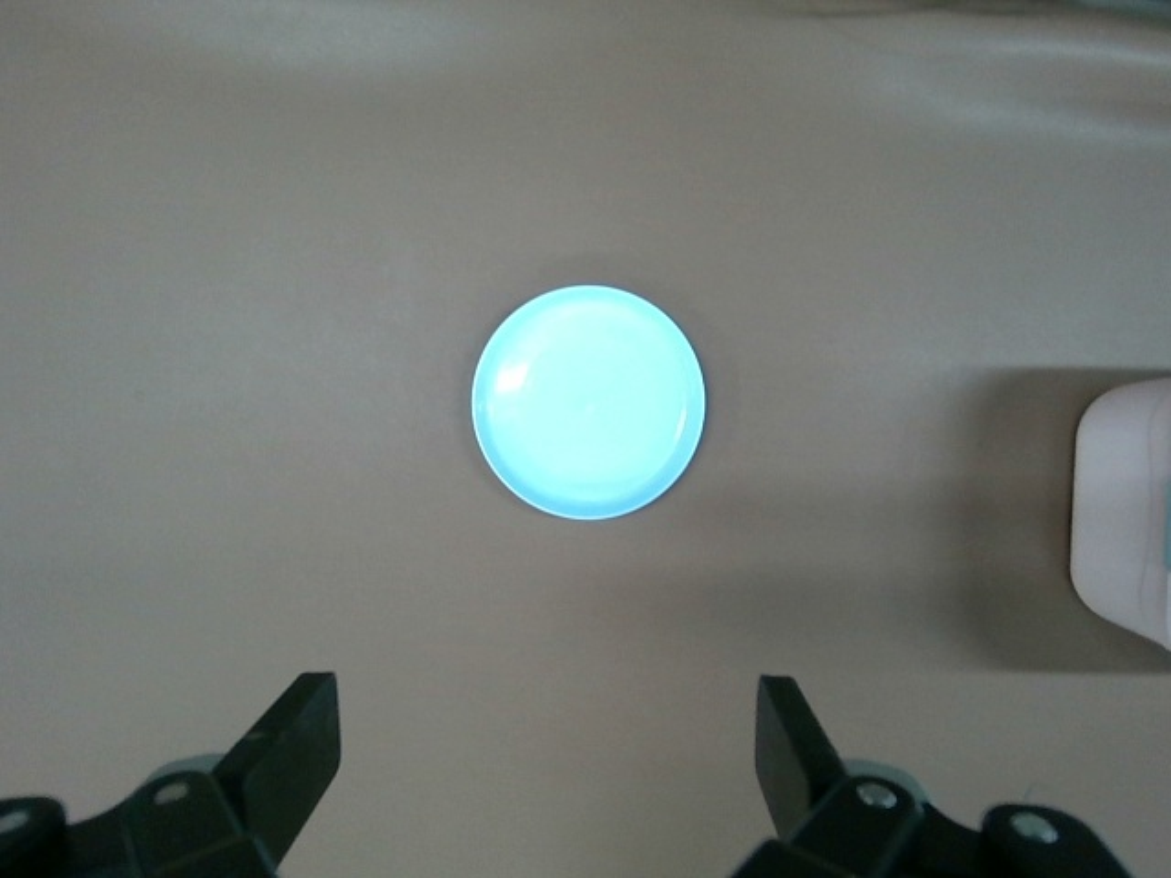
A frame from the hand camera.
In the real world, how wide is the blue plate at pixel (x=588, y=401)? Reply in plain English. The breadth of the blue plate at pixel (x=588, y=401) is about 18.7 cm.
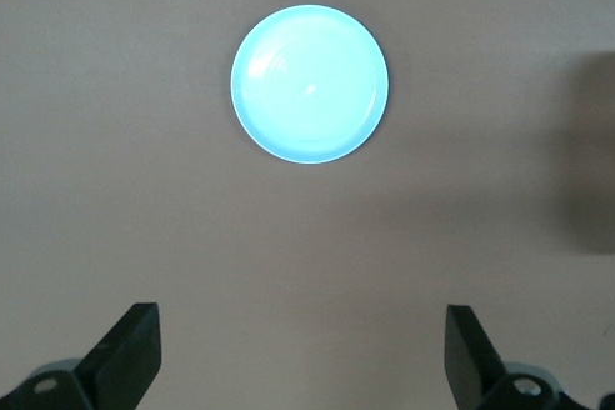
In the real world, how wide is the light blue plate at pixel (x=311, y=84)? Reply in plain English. The breadth of the light blue plate at pixel (x=311, y=84) is about 18.8 cm.
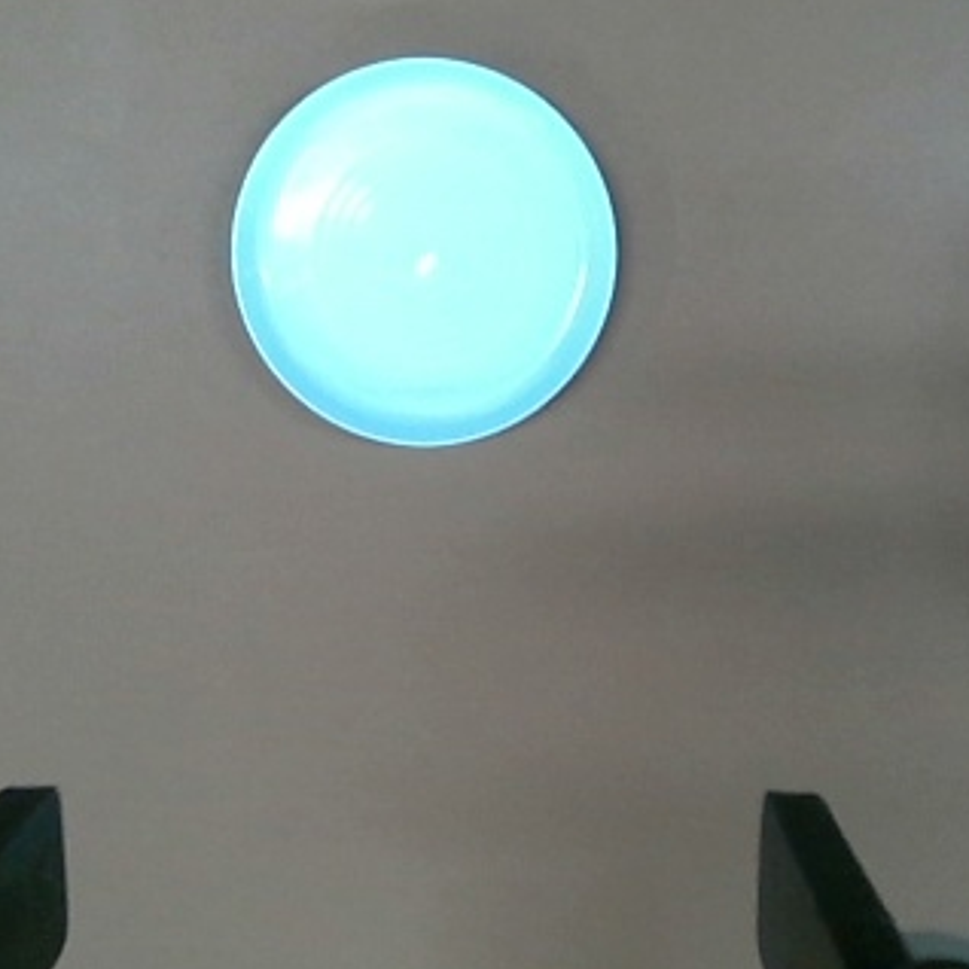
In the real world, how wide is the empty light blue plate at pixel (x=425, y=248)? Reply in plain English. The breadth of the empty light blue plate at pixel (x=425, y=248) is about 18.6 cm.
